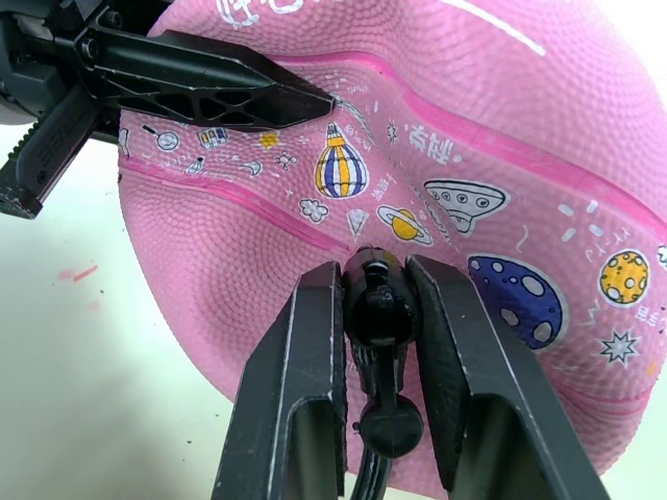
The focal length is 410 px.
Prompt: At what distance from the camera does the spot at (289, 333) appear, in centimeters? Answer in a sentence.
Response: From the lens, the spot at (289, 333) is about 7.0 centimeters away.

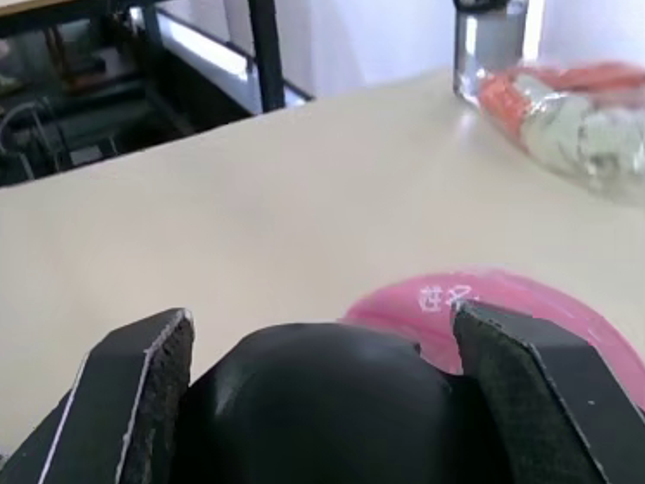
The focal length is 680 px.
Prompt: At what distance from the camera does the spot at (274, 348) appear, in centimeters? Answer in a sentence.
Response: From the lens, the spot at (274, 348) is about 8.3 centimeters away.

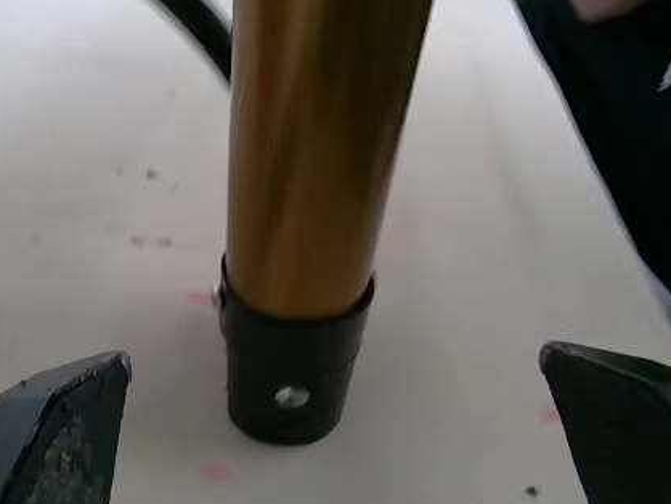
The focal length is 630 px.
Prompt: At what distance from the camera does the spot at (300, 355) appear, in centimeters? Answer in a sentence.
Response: From the lens, the spot at (300, 355) is about 11.2 centimeters away.

